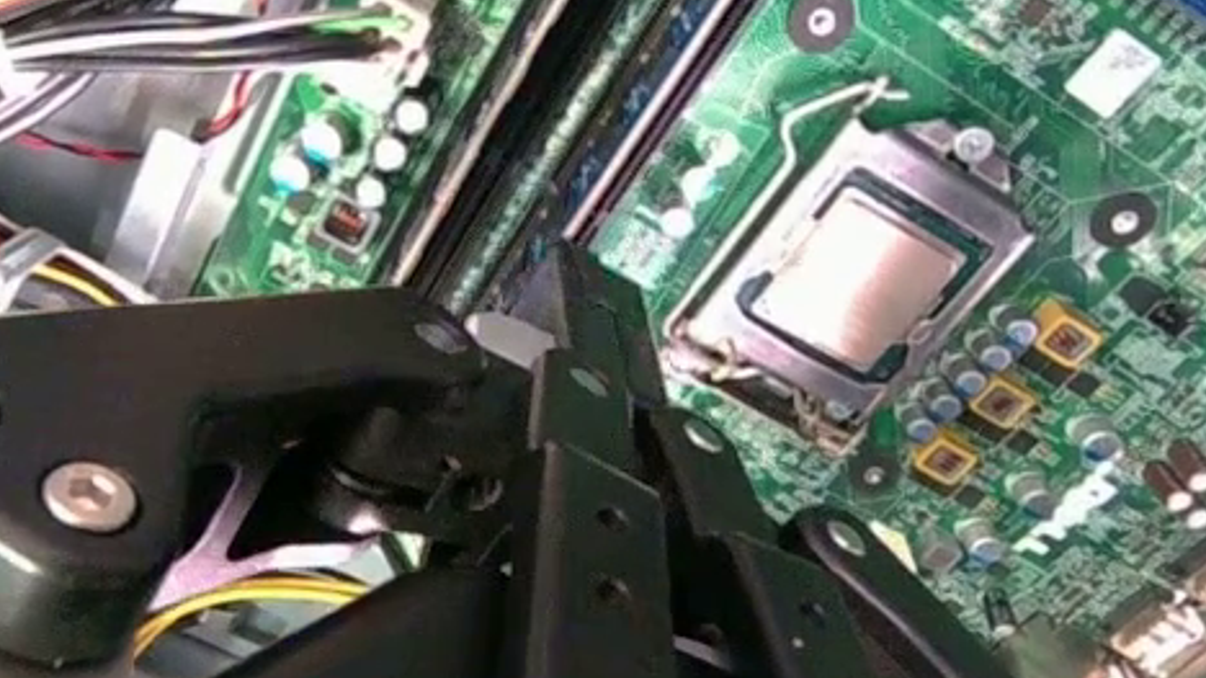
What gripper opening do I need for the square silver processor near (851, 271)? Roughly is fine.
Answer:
~6 cm
